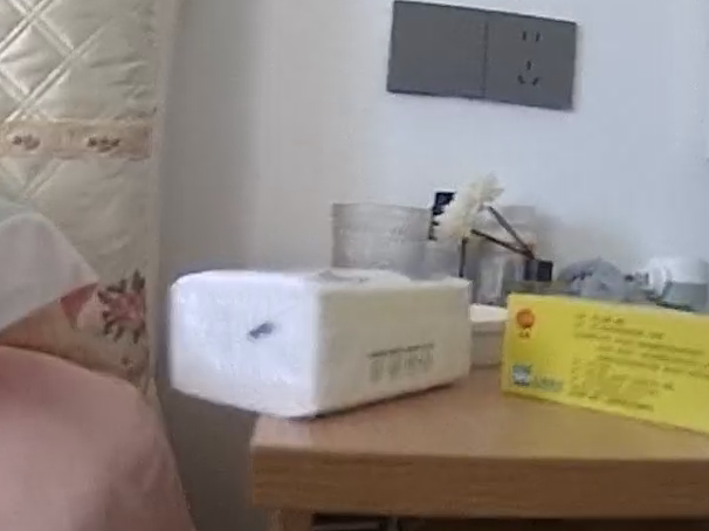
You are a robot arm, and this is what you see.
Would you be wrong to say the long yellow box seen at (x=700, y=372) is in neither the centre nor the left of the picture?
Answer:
no
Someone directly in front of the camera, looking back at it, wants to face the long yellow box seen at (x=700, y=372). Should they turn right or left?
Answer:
left
